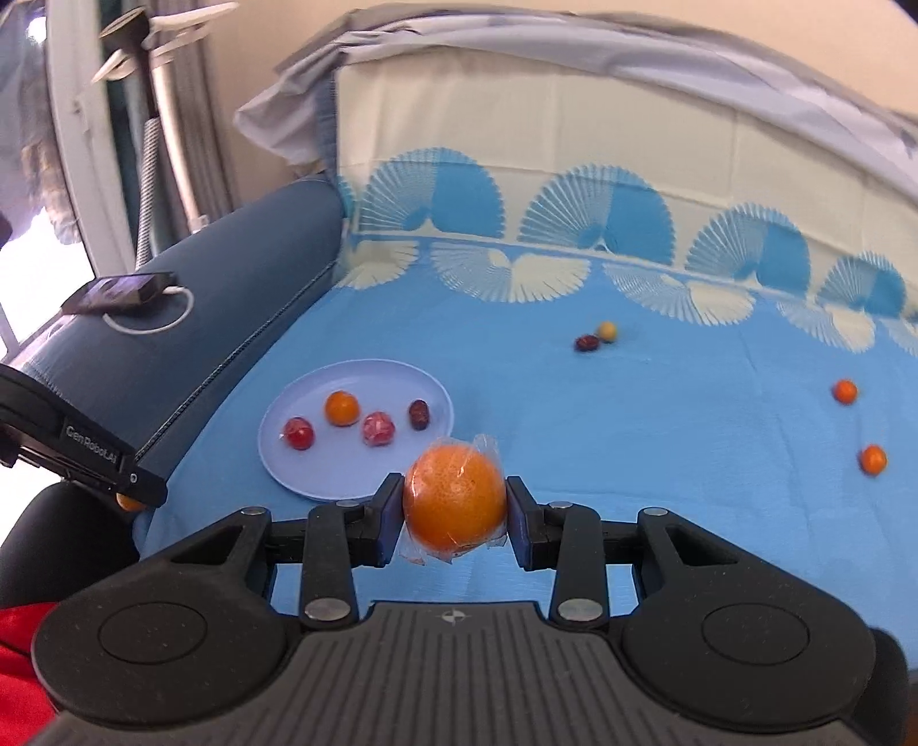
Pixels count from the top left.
Input: Moving straight at a fixed speed, which of the phone at (119, 294) or the small yellow fruit at (607, 333) would take the camera fewer seconds to touch?
[A] the small yellow fruit
[B] the phone
Output: B
Input: Moving sideways at a steady speed, the small yellow fruit at (607, 333) would exit the picture quickest by heading which way, left or right?
[A] right
[B] left
Output: A
Input: From the camera's viewpoint, should the phone at (119, 294) be moved right or left to close the sideways gap to the small yellow fruit at (607, 333)?
[A] left
[B] right
Output: B
Input: Does `assert z(the small yellow fruit at (607, 333)) <= z(the orange at (454, 501))` pass, with z the distance along the camera's optical axis?
[A] no
[B] yes
Output: A
Input: With y measured downward from the top of the image, whose center has the lower y number, the phone at (119, 294) or the orange at (454, 501)?
[A] the orange
[B] the phone
Output: B
